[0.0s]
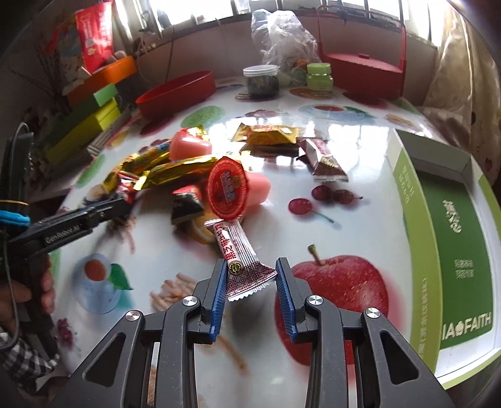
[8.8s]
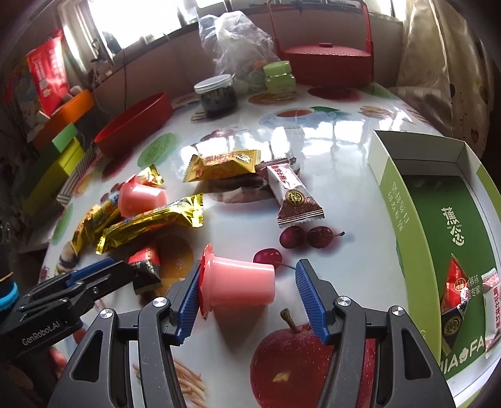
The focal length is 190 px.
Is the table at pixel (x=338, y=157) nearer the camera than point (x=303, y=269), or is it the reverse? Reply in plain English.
In this photo, of the table at pixel (x=338, y=157) and point (x=303, y=269), the one closer to the camera is point (x=303, y=269).
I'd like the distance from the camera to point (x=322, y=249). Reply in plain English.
Point (x=322, y=249) appears at a camera distance of 12.8 centimeters.
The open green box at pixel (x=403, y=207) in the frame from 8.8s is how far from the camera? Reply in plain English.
The estimated depth of the open green box at pixel (x=403, y=207) in the frame from 8.8s from the camera is 10.0 centimeters.
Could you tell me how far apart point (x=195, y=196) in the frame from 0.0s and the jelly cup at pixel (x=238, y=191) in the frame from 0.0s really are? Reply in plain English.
Between point (x=195, y=196) in the frame from 0.0s and the jelly cup at pixel (x=238, y=191) in the frame from 0.0s, the distance is 6.0 centimeters.
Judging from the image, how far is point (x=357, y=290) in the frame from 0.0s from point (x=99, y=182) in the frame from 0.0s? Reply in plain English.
Point (x=99, y=182) in the frame from 0.0s lies at a distance from point (x=357, y=290) in the frame from 0.0s of about 38.4 centimeters.
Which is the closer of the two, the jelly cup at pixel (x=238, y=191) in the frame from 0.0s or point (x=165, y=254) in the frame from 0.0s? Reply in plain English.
Between point (x=165, y=254) in the frame from 0.0s and the jelly cup at pixel (x=238, y=191) in the frame from 0.0s, the nearer to the camera turns out to be the jelly cup at pixel (x=238, y=191) in the frame from 0.0s.
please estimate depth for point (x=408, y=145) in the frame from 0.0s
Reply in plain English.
The estimated depth of point (x=408, y=145) in the frame from 0.0s from the camera is 13.9 centimeters.
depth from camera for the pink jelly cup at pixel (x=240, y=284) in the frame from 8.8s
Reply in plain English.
The pink jelly cup at pixel (x=240, y=284) in the frame from 8.8s appears at a camera distance of 10.2 centimeters.
